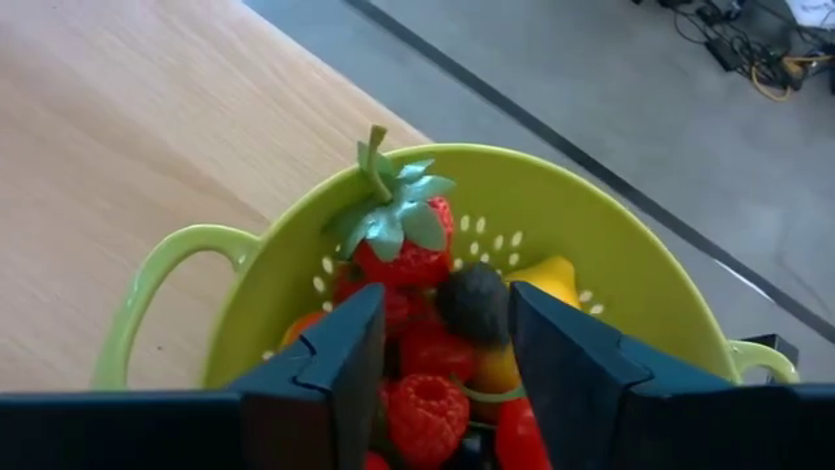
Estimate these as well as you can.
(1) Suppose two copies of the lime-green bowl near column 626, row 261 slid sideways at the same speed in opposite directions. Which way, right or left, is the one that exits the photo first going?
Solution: right
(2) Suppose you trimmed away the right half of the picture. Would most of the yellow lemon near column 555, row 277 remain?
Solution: no
